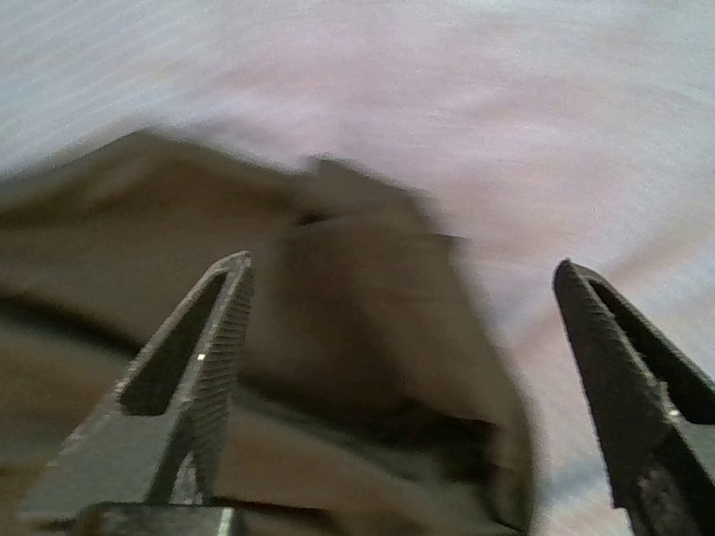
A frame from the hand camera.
| Distance (the surface at column 410, row 372, the garment at column 364, row 298) | 4 cm |
| the garment at column 364, row 298 z-depth | 22 cm |
| the surface at column 606, row 221 distance to camera | 23 cm |
| camera-to-surface at column 56, row 92 distance | 24 cm |
| camera depth of the surface at column 410, row 372 | 22 cm |
| measured depth of the surface at column 572, row 166 | 23 cm |
